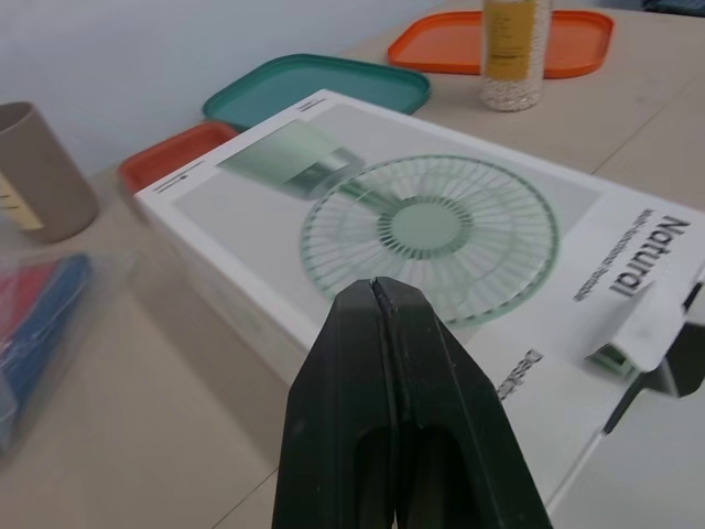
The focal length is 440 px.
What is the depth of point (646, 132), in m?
0.336
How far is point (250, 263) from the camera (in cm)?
18.9
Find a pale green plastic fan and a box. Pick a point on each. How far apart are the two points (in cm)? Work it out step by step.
Pale green plastic fan: pixel (454, 226), depth ≈ 18.7 cm
Box: pixel (524, 248), depth ≈ 17.3 cm
Gap in the image plane ≈ 2.7 cm
Depth gap = 18.7 − 17.3 = 1.4 cm
Distance = √(gap in the image plane² + depth gap²) = √(2.7² + 1.4²) = 3.0 cm
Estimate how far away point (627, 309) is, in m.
0.143
